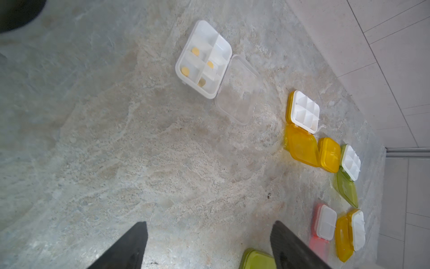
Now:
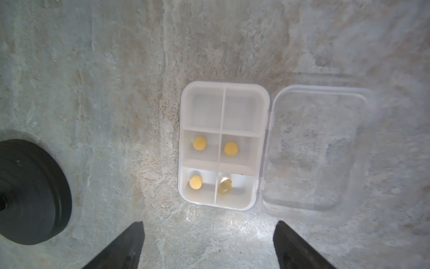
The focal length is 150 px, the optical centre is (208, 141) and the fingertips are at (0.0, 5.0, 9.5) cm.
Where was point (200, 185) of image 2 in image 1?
[187, 74]
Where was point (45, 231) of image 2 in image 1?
out of view
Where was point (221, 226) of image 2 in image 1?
[187, 111]
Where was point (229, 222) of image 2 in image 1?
[193, 110]
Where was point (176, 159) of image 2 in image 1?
[175, 53]
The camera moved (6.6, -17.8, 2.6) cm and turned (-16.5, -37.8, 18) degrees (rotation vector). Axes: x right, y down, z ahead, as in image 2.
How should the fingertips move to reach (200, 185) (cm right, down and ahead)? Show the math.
Match in image 1: (187, 74)
Lens distortion: small
With the camera's turn undone = (187, 74) rotated by (16.5, 37.8, -18) degrees = (262, -3)
Parallax in y = -3 - 185 = -188 px
Pixels from centre = -3 - 141 = -144 px
Depth = (focal length * move down - pixels from centre * move ahead) / parallax = (150 * (-17.8) - (-144) * 2.6) / (-188) = (-2670 - (-374.4)) / (-188) = -2295.6 / (-188) = 12.2 cm
Right of the camera ~ -0.7 cm
Down from the camera ~ 3.3 cm
Offset = (right, down, depth) - fingertips = (-0.7, 3.3, 12.2) - (0.0, 5.0, 9.5) = (-0.7, -1.7, 2.7) cm
Is that point where the fingertips would close? no
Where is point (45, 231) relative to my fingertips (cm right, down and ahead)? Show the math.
Match in image 1: out of view, so can't triangulate
Depth by eye ~ 15.8 cm
Right of the camera ~ -17.3 cm
Down from the camera ~ 8.9 cm
Offset = (right, down, depth) - fingertips = (-17.3, 8.9, 15.8) - (0.0, 5.0, 9.5) = (-17.3, 3.9, 6.3) cm
Is that point where the fingertips would close? no
